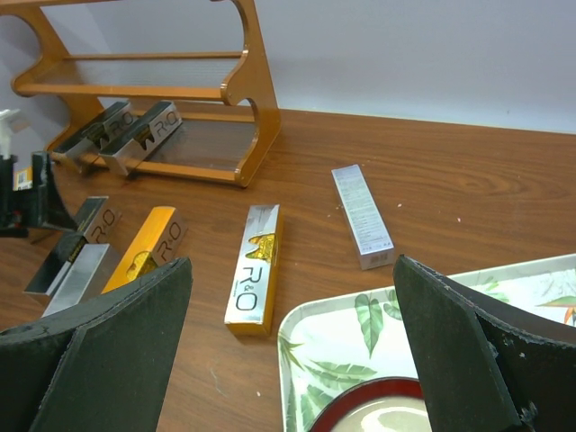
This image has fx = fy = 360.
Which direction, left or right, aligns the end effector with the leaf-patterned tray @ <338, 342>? right
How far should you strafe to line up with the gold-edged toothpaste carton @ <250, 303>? 52 mm left
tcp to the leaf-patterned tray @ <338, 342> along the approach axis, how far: 74 mm
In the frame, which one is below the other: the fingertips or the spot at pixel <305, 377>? the spot at pixel <305, 377>
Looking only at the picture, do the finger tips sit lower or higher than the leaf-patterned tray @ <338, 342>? higher
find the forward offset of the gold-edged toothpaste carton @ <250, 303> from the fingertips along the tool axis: 115 mm
